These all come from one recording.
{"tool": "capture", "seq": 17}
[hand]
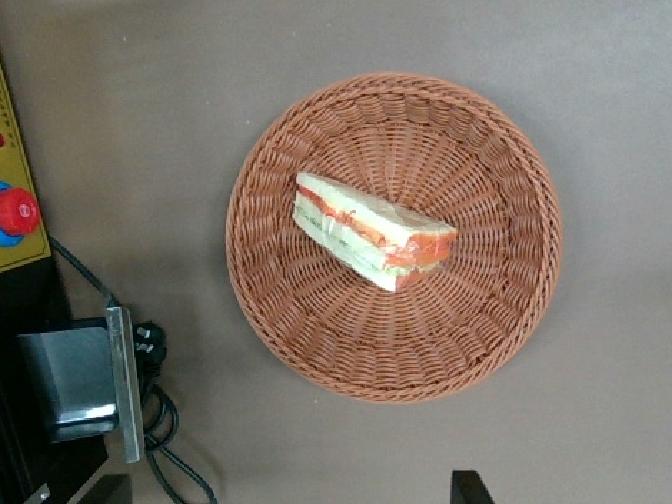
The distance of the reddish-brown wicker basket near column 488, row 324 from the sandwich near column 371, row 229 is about 6.6 inches.
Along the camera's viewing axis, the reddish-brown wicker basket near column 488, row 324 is 20.0 inches out.
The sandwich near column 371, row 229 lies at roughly 16.7 inches from the camera.
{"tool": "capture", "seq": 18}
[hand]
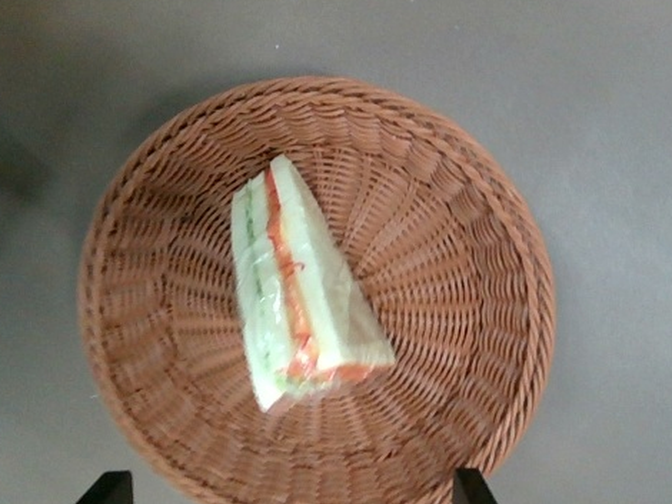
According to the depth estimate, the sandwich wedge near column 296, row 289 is 11.2 inches from the camera.
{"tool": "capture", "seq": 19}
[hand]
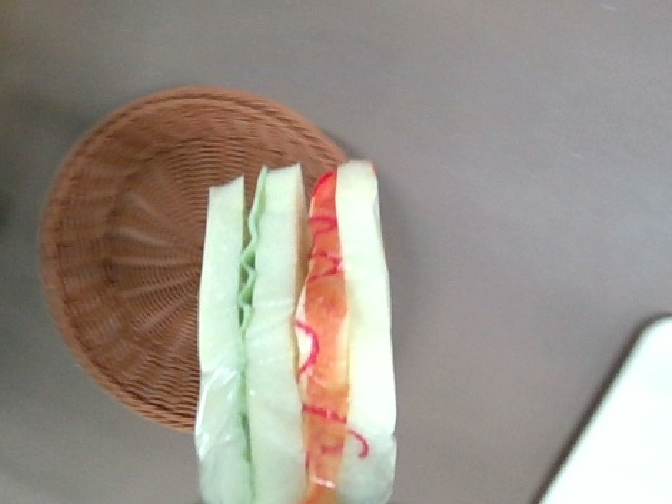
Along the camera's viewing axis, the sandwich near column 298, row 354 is 4.9 inches out.
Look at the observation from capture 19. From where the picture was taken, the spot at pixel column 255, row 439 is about 4.7 inches away.
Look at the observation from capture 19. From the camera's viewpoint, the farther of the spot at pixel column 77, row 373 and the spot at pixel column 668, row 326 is the spot at pixel column 77, row 373.
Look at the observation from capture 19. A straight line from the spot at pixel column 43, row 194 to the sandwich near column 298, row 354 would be 19.1 inches long.
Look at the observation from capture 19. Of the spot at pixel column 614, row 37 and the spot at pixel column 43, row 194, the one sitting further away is the spot at pixel column 43, row 194.
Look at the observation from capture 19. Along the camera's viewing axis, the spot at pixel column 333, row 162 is 16.9 inches out.
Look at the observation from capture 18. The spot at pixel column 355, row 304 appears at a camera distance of 12.9 inches.
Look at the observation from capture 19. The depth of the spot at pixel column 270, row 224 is 5.6 inches.
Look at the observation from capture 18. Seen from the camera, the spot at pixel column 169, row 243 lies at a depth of 15.1 inches.
